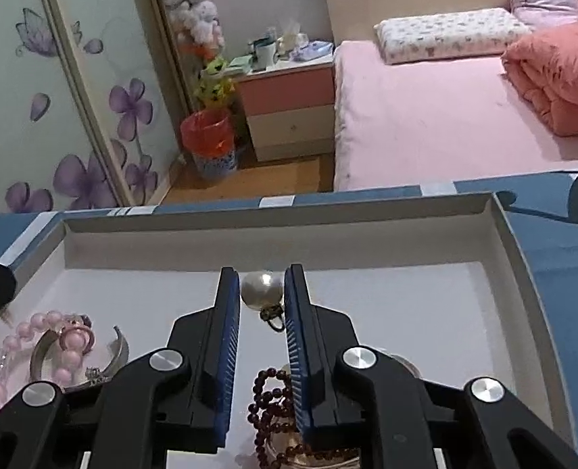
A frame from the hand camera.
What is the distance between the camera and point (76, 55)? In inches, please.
Approximately 50.1 inches.
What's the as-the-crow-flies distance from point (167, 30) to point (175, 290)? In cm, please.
Approximately 206.9 centimeters.
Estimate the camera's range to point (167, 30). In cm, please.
Approximately 193.2 centimeters.
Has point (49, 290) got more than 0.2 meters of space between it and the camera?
Yes.
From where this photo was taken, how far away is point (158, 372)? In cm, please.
Approximately 7.3 centimeters.
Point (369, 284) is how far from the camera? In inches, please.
Approximately 9.6 inches.
